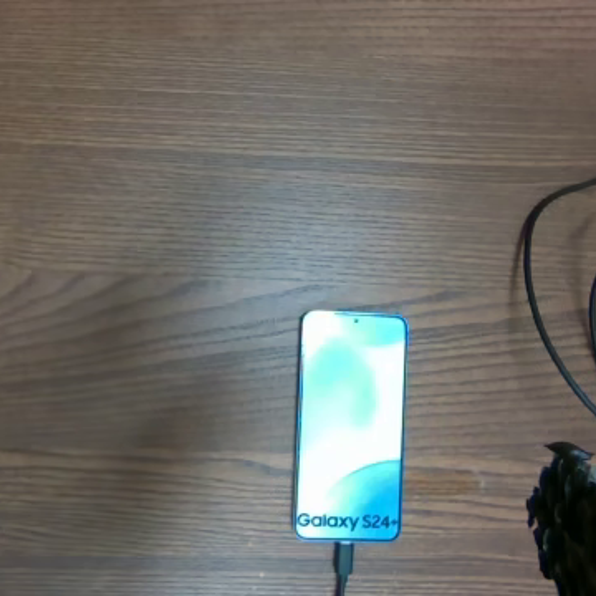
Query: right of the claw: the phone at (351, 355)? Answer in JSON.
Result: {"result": true}
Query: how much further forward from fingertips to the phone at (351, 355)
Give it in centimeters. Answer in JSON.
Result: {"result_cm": 24.9}
